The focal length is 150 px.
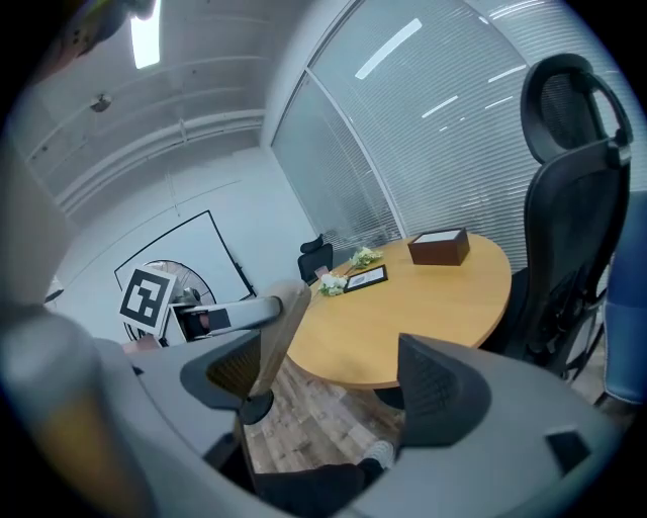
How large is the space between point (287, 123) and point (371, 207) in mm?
1283

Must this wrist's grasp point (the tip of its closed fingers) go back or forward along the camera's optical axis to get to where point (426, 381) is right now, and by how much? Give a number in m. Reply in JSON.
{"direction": "back", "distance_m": 0.056}

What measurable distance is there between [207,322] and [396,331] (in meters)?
0.37

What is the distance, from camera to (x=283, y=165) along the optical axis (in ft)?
5.51

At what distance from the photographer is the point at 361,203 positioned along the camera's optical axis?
3.869 ft

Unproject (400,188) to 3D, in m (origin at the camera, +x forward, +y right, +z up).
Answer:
(0.879, 0.477, 0.464)

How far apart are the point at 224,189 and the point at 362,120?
165.1cm

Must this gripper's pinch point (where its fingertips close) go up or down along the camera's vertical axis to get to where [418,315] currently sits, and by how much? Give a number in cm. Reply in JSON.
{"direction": "down", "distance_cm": 8.4}

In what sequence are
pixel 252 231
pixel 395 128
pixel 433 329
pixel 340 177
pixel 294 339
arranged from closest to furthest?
1. pixel 433 329
2. pixel 294 339
3. pixel 395 128
4. pixel 340 177
5. pixel 252 231

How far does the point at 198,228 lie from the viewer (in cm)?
112.5

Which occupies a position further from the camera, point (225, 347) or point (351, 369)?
point (351, 369)

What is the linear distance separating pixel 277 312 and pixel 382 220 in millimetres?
1116

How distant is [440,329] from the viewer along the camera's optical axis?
0.870 feet

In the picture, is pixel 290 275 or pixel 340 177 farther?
pixel 290 275

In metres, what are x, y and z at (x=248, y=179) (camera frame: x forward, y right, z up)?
(1.668, -0.989, 1.017)

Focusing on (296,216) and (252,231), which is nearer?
(252,231)

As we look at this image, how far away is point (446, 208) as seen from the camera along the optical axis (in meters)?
0.72

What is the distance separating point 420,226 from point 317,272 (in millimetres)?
726

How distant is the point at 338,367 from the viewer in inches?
12.11

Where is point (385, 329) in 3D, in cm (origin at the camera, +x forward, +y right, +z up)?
(35.5, 14.9, -17.4)

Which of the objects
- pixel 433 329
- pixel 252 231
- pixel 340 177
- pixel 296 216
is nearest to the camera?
pixel 433 329

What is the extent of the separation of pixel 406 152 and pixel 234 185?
1847 mm

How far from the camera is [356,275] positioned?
78.0 centimetres

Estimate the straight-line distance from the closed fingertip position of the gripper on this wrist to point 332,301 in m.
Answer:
0.55

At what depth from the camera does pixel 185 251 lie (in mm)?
1073

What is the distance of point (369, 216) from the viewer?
3.862 ft

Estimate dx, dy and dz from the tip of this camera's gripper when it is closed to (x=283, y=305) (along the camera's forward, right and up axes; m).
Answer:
(0.069, -0.045, 0.000)
